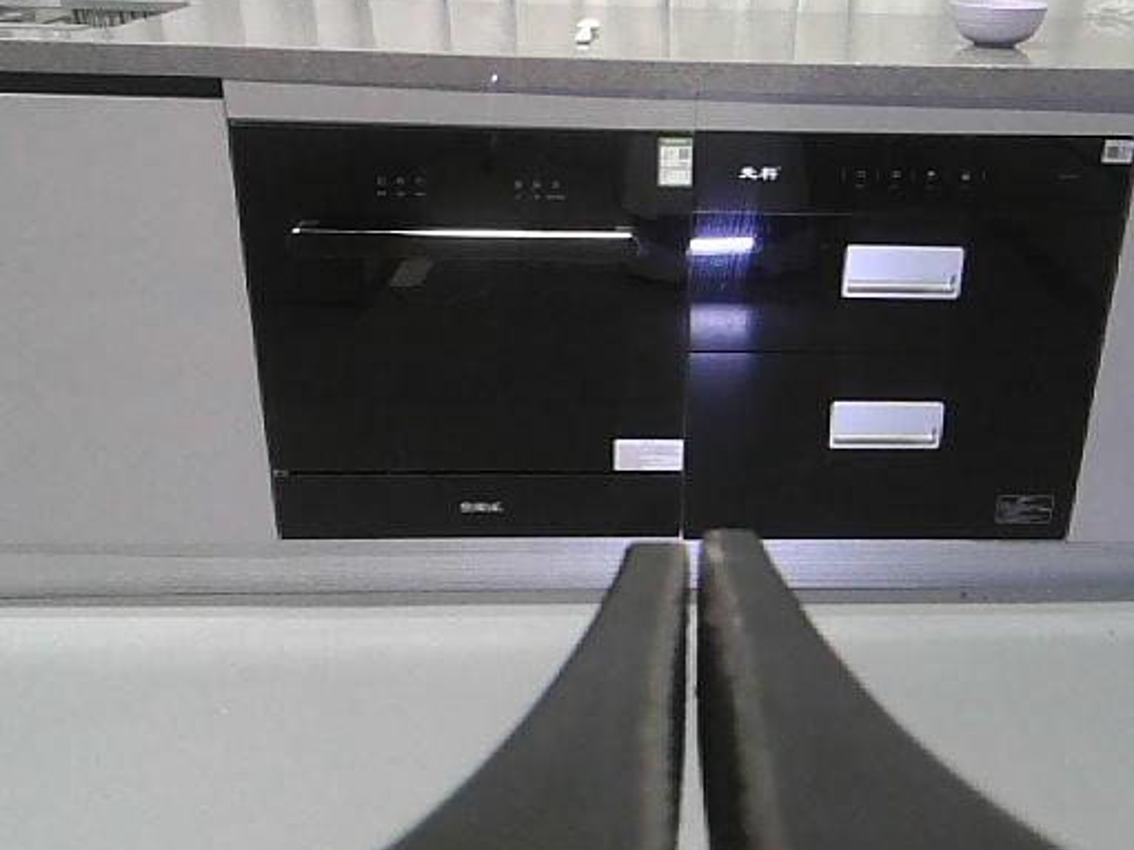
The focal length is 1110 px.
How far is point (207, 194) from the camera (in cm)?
141.2
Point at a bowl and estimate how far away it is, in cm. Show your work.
Location: (1001, 16)
Endpoints: (955, 23), (1041, 23)
Size in pixels = 1041 − 955 = 86 px
Physical size ≈ 11.5 cm
Distance from the camera = focal length × physical size / size in pixels = 1110 × 11.5 / 86 = 148.4 cm
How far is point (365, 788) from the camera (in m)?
1.309
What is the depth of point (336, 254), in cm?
144.4
